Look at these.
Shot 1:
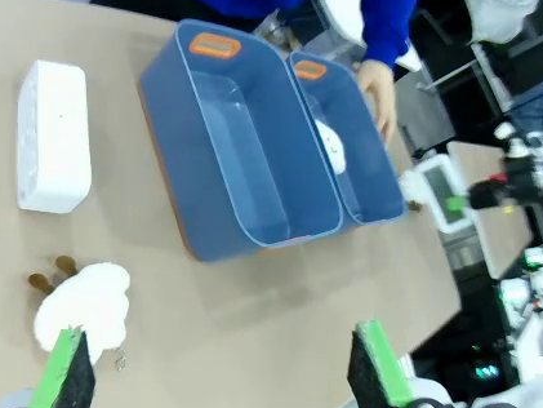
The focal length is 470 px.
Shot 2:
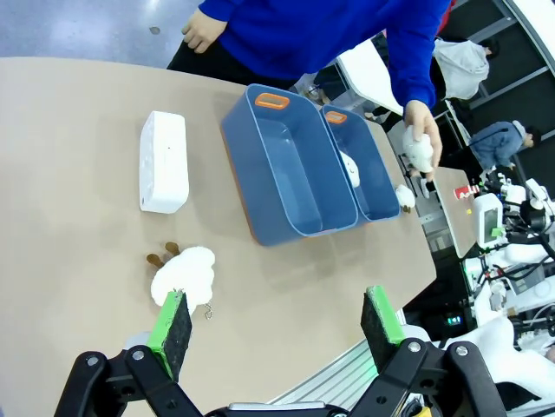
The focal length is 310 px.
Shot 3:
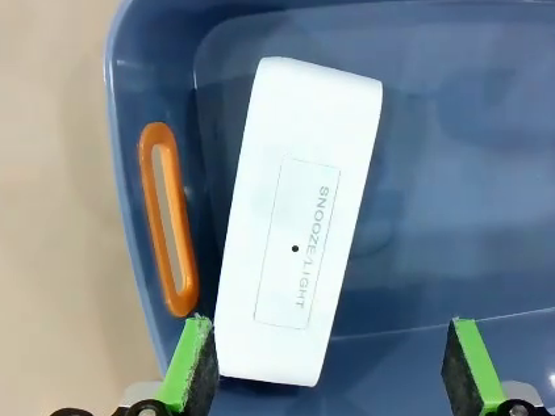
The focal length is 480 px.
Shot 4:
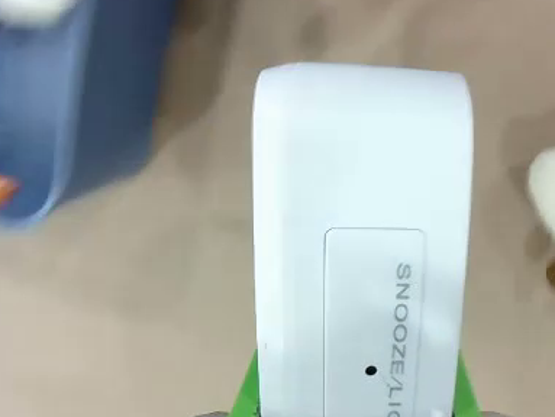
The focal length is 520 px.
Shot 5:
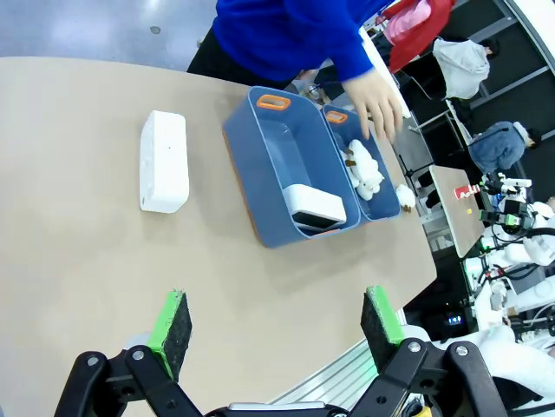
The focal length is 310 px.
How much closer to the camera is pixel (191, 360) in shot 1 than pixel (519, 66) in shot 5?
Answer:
2.299 meters
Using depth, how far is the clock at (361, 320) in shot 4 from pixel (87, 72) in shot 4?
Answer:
0.151 meters
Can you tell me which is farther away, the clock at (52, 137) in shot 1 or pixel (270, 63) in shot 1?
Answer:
pixel (270, 63) in shot 1
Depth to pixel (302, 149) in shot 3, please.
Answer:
0.168 meters
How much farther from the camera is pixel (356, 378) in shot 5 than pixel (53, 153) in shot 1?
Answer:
0.429 meters
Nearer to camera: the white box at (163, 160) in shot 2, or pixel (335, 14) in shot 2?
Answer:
the white box at (163, 160) in shot 2
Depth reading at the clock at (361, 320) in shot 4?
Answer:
0.107 meters
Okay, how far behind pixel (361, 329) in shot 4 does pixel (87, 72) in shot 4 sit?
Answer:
0.090 meters
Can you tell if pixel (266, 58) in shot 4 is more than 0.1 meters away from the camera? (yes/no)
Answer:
yes
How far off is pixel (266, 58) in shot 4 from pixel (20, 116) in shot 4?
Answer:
0.162 meters
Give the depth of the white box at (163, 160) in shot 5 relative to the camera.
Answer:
0.375 meters
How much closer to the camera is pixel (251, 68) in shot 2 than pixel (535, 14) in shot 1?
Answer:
2.721 meters
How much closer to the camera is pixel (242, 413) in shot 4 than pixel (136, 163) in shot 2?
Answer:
0.309 meters
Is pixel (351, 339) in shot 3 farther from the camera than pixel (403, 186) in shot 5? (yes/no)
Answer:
no
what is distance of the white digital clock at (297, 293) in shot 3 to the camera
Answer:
0.180 meters
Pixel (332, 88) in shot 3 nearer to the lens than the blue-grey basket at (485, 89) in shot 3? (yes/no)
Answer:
yes
